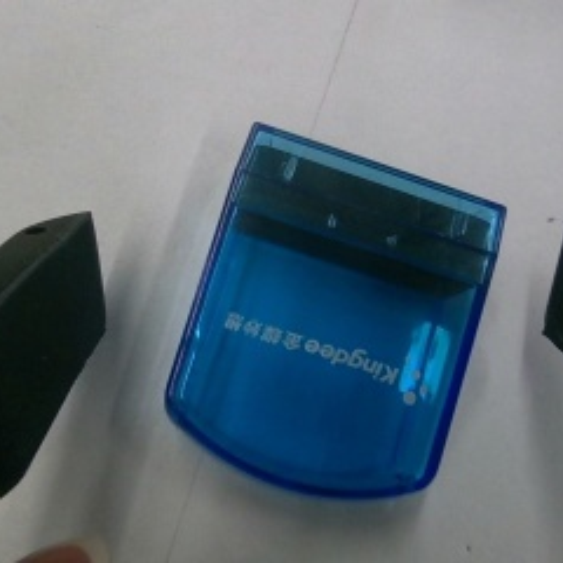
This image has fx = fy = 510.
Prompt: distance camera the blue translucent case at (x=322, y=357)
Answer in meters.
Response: 0.087 m from the camera.

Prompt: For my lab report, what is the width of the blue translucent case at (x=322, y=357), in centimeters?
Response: Just about 4.9 cm.

